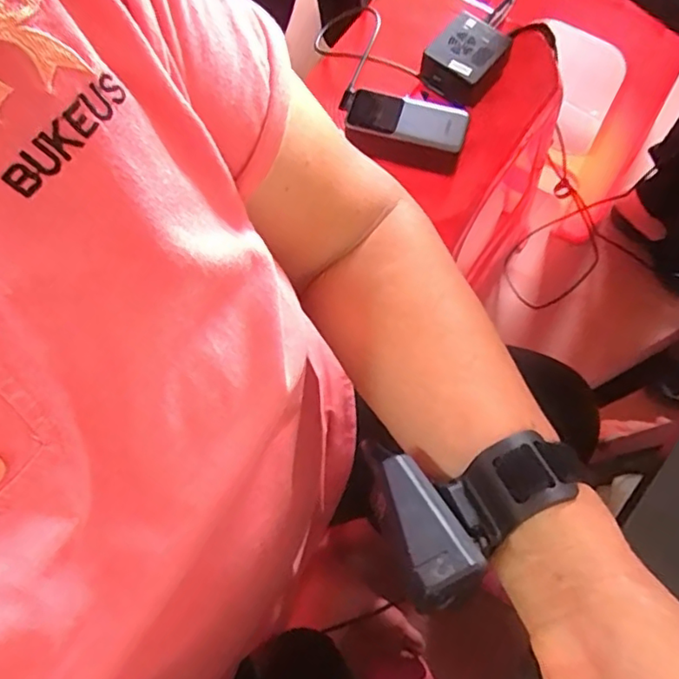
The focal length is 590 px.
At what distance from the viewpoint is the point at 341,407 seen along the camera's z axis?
1.607 feet

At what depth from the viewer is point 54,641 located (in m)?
0.209

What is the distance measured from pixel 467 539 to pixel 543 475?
4.4 cm

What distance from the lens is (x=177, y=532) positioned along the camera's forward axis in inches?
9.65

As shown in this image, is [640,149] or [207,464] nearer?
[207,464]

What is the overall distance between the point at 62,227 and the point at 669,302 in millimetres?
1102

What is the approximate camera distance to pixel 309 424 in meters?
0.374

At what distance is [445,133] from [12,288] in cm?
53.2

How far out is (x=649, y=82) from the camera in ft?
2.748

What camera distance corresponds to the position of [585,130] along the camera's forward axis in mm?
1236

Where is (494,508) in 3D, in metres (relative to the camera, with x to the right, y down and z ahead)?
(0.070, 0.077, 0.268)

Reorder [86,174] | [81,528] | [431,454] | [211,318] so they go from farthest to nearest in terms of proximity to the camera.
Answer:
[431,454]
[211,318]
[81,528]
[86,174]

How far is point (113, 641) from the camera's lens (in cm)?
23.5

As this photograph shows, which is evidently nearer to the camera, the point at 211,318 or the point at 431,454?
the point at 211,318

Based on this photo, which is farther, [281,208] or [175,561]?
[281,208]

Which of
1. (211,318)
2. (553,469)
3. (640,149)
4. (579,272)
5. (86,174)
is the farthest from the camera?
(579,272)

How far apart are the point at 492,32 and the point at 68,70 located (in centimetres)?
61.0

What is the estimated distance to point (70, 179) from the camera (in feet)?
0.597

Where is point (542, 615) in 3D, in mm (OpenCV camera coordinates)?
(86, 117, 250)

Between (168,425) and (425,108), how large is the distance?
0.513m

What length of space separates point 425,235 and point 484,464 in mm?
137

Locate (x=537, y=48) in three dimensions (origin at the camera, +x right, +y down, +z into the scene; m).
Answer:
(0.244, -0.360, 0.731)

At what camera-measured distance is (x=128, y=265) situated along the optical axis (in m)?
0.202
